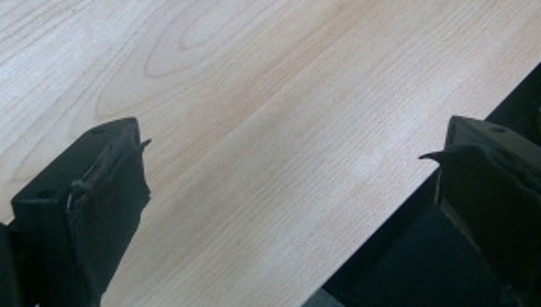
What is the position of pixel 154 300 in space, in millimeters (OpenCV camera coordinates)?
(-52, 66, 181)

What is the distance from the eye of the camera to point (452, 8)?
0.723ft

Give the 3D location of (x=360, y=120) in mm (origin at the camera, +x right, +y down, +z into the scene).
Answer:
(45, -17, 206)

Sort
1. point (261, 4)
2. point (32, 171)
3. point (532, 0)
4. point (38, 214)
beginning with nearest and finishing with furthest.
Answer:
point (38, 214)
point (32, 171)
point (261, 4)
point (532, 0)

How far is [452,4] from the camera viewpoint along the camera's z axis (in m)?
0.221

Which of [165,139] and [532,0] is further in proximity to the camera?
[532,0]

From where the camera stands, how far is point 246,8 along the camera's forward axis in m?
0.202

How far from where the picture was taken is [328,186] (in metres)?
0.200

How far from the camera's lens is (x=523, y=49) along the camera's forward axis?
0.225 meters

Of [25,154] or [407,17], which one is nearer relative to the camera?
[25,154]

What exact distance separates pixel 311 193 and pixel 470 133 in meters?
0.112

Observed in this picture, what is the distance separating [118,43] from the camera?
0.190 meters

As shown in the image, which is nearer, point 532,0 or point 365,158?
point 365,158

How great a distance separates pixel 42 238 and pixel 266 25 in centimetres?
16.0

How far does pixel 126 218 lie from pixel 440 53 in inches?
7.40

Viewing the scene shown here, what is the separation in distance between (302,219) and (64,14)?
0.149 metres

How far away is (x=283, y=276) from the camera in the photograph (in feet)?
0.629

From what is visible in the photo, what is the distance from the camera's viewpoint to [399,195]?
20.5 centimetres

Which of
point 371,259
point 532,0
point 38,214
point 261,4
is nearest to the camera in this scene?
point 38,214

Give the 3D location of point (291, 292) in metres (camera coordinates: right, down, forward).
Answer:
(0.010, 0.065, 0.192)

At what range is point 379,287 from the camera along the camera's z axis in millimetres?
334

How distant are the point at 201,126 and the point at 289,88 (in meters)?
0.047

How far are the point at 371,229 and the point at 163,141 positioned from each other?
0.109 meters
